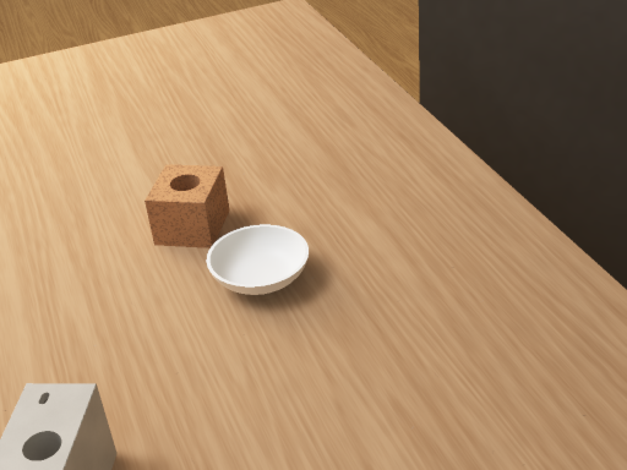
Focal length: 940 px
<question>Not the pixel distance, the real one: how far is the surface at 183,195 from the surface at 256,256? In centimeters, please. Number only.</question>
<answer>9.0</answer>
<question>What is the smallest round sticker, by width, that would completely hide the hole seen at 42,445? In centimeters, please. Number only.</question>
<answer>2.5</answer>
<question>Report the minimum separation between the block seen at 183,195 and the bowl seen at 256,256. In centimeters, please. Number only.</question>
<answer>2.3</answer>
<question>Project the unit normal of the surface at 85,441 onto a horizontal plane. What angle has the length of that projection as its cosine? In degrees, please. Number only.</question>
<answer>0</answer>
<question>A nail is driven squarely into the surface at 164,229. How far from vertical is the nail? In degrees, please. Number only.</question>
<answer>90</answer>
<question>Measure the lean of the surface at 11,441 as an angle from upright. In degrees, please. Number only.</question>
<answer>90</answer>
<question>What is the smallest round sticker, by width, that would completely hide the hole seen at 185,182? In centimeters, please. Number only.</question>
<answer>2.9</answer>
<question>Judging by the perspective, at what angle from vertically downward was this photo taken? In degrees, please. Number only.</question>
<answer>54</answer>
